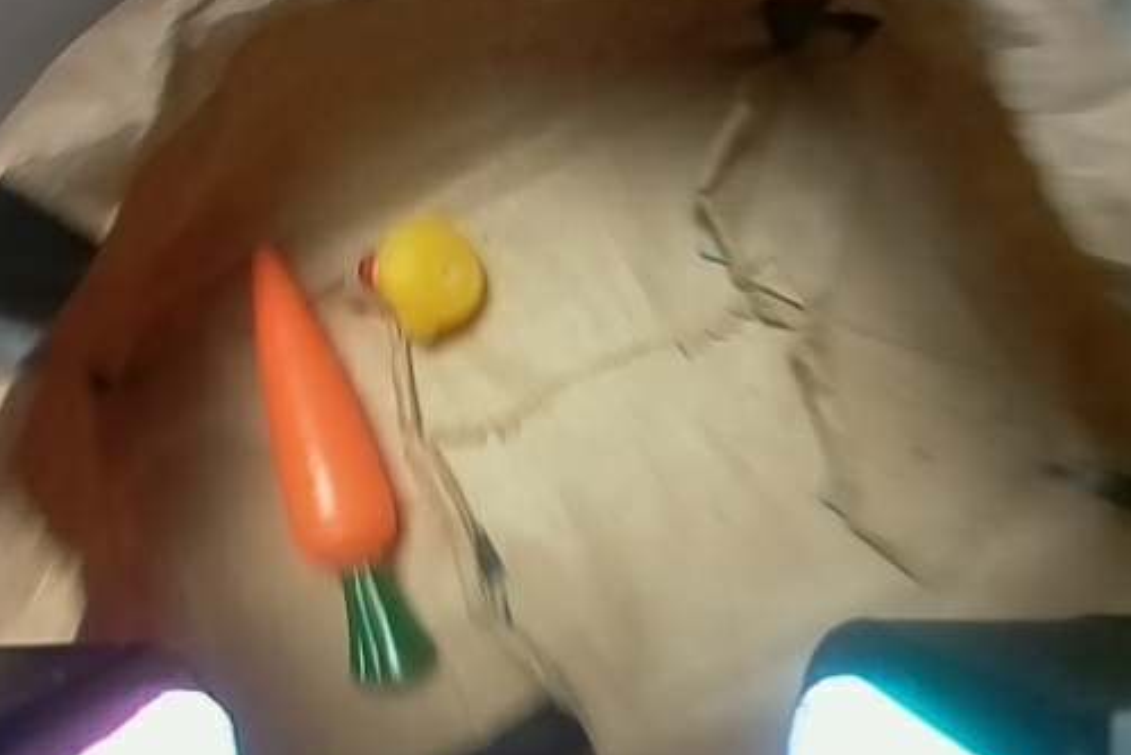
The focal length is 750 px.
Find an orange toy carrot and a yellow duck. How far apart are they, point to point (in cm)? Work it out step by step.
Orange toy carrot: pixel (334, 486), depth ≈ 20.2 cm
Yellow duck: pixel (424, 273), depth ≈ 21.0 cm
Gap in the image plane ≈ 6.4 cm
Depth gap = 21.0 - 20.2 = 0.8 cm
Distance = √(gap in the image plane² + depth gap²) = √(6.4² + 0.8²) = 6.4 cm
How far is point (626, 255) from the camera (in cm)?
22.3
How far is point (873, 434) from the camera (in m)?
0.205
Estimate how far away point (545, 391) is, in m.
0.222
